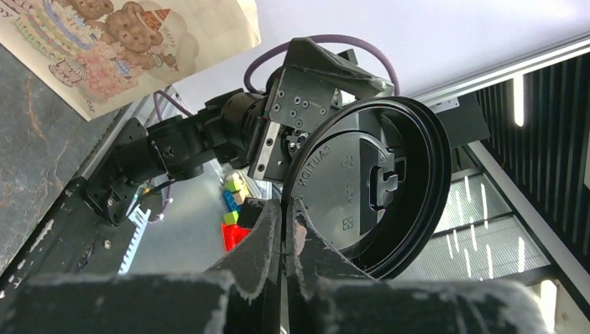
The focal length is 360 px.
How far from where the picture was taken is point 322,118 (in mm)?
283

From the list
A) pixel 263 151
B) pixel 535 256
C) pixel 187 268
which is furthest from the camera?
pixel 535 256

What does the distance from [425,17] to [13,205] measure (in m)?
0.743

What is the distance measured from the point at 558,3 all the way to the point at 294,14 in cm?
52.2

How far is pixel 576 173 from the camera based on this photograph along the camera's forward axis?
10.594 ft

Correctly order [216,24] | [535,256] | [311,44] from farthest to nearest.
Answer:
1. [535,256]
2. [216,24]
3. [311,44]

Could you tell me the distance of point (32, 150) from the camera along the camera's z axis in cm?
40.5

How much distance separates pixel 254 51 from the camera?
763 millimetres

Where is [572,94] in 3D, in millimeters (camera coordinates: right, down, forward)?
(2275, -596, 2966)

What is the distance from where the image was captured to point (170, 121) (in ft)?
1.594

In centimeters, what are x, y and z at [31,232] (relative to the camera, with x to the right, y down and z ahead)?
(-27.7, 6.9, 37.4)

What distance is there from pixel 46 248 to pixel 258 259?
40.3 centimetres

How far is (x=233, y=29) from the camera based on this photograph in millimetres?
424

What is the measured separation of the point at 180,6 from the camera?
1.310 ft

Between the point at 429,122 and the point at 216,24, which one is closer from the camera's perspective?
the point at 429,122

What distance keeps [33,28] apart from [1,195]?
0.194 meters

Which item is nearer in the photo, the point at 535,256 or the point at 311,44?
the point at 311,44

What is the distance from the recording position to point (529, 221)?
3949 millimetres

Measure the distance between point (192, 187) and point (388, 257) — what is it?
24.41 inches

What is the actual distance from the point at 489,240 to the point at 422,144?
4.588 m

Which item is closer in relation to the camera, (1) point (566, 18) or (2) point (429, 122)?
(2) point (429, 122)

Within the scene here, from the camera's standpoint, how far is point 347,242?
17.4 cm

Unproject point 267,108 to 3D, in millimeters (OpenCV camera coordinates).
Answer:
(-20, -42, 260)
